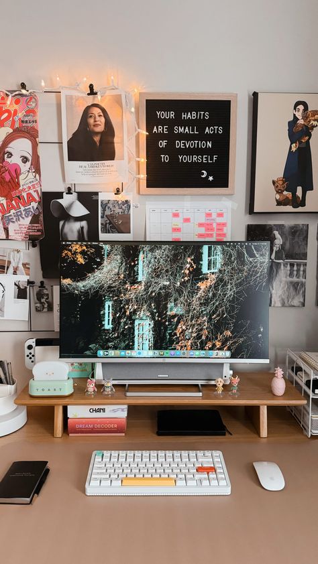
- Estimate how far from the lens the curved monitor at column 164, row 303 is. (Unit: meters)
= 1.66
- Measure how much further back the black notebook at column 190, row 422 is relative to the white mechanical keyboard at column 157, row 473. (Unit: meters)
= 0.26
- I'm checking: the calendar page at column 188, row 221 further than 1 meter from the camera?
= Yes
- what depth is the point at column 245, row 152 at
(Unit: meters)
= 1.79
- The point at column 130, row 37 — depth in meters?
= 1.73
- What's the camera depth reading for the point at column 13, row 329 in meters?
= 1.84
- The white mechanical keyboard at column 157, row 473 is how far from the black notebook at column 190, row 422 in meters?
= 0.28
